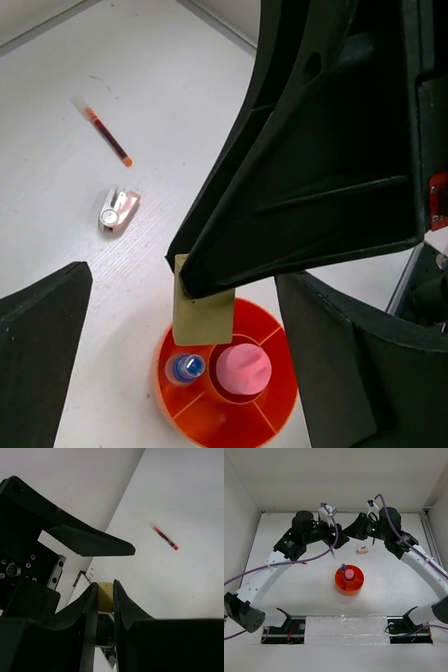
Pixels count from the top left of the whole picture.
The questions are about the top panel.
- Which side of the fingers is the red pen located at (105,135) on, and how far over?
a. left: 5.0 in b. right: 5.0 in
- a. left: 5.0 in
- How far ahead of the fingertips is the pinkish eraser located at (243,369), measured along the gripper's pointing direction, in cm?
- 1.8 cm
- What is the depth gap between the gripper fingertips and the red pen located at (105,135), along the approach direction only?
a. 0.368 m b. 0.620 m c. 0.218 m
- a. 0.368 m
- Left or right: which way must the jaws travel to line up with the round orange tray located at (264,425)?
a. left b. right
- b. right
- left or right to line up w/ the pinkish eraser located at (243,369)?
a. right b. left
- a. right
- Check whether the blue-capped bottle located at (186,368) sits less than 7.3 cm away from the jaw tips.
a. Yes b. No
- b. No
